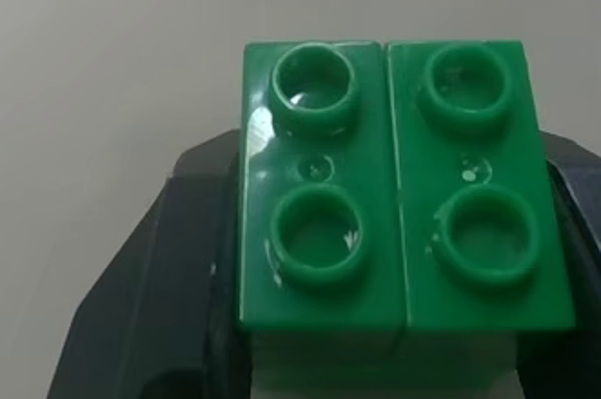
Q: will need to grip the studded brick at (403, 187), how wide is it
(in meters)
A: 0.03
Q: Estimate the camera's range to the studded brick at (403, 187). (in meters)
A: 0.07
